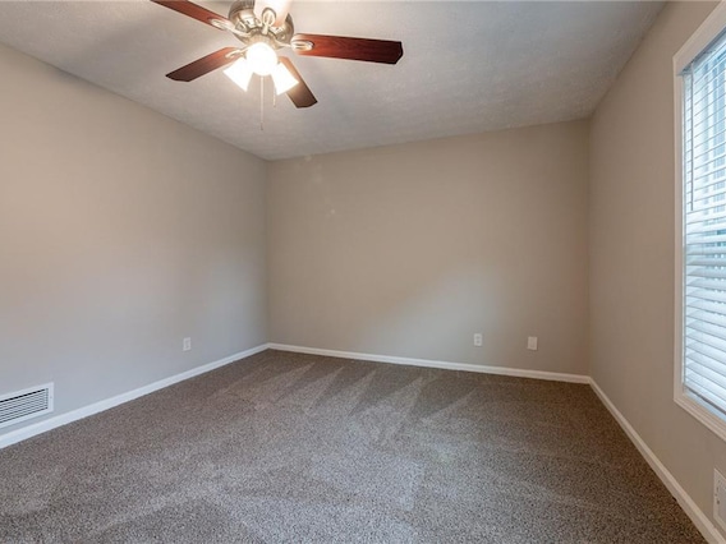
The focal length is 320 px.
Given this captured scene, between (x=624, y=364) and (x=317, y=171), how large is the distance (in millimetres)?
3429

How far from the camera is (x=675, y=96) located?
5.11 ft

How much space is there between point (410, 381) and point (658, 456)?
1.76 metres

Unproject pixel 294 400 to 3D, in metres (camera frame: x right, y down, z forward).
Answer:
(-0.58, 1.07, 2.63)

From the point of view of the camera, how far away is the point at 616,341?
91.3 inches

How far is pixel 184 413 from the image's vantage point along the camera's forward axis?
2.38 meters

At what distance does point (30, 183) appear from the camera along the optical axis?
202cm

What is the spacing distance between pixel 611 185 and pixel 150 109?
12.4 feet

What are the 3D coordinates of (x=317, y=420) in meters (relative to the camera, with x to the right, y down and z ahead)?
(-0.34, 1.09, 2.31)

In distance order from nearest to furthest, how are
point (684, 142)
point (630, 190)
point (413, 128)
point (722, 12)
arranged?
point (722, 12), point (684, 142), point (630, 190), point (413, 128)

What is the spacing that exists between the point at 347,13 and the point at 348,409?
2.57 meters

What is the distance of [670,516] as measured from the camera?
1.45m

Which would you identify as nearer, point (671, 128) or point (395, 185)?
point (671, 128)

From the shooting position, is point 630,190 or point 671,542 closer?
point 671,542

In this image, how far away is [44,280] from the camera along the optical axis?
2.09 m

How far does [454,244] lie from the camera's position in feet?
11.1

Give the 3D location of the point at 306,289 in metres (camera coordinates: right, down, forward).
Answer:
(-0.73, 0.22, 4.03)

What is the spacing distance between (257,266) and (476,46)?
3175 mm

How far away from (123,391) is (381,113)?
3.20 m

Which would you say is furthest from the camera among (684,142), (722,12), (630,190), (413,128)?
(413,128)

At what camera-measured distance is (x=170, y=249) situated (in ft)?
9.63

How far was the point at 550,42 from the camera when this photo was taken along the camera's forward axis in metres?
1.92

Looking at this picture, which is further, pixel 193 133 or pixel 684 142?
pixel 193 133
